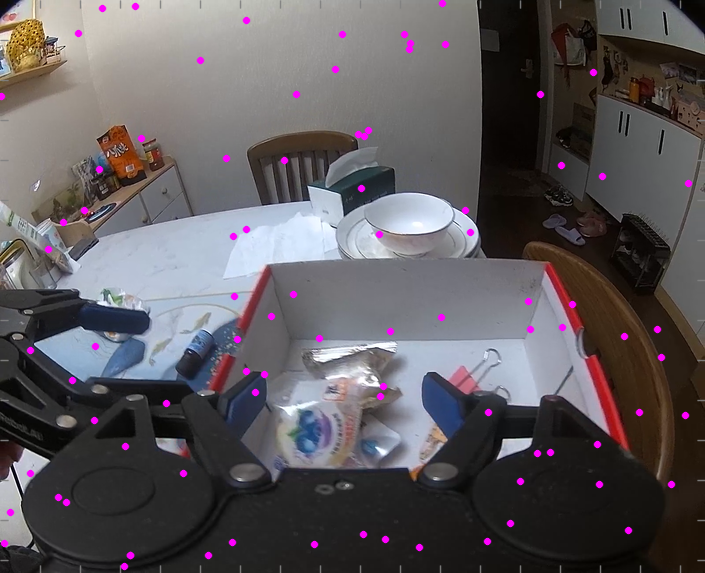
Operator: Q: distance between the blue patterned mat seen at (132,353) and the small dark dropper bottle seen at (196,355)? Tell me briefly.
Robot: Just about 13.3 cm.
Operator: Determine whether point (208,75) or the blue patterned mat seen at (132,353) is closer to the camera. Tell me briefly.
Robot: It looks like the blue patterned mat seen at (132,353) is nearer.
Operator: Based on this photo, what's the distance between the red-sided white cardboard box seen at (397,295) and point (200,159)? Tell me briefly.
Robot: Straight line: 127.0 cm.
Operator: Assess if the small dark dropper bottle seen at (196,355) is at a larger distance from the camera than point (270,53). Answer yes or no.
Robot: No
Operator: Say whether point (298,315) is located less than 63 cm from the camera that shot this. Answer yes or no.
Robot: Yes
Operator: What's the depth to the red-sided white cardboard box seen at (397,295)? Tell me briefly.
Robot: It's 32.1 cm away.
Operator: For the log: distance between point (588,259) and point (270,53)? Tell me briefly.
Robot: It comes to 198.2 cm.
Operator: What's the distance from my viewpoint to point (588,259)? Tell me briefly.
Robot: Looks like 158.8 cm.
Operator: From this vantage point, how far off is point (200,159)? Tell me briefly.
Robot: Looks like 121.3 cm.
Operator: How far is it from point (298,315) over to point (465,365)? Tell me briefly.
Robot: The distance is about 18.8 cm.
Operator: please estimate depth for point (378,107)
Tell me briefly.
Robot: Roughly 107.4 cm.
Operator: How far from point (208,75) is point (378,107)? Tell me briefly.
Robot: Around 68.5 cm.
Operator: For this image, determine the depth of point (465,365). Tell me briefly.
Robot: I'd estimate 32.4 cm.
